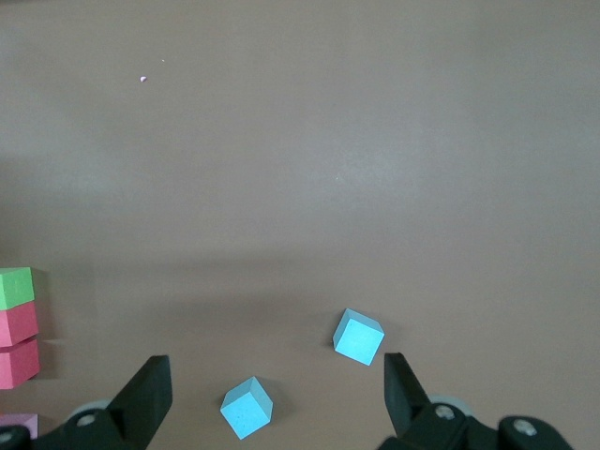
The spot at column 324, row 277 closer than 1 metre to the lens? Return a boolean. True
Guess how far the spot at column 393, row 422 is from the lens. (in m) 0.135 metres.
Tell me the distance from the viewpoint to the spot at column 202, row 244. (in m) About 0.630 metres from the camera.
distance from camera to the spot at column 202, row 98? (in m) About 0.614 metres from the camera.
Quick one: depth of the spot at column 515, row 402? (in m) The depth is 0.637 metres.
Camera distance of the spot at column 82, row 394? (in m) The camera is 0.650 metres from the spot at column 82, row 394.
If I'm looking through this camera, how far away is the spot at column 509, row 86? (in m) Around 0.602 metres.
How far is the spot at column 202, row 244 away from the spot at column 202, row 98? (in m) Roughly 0.248 metres.
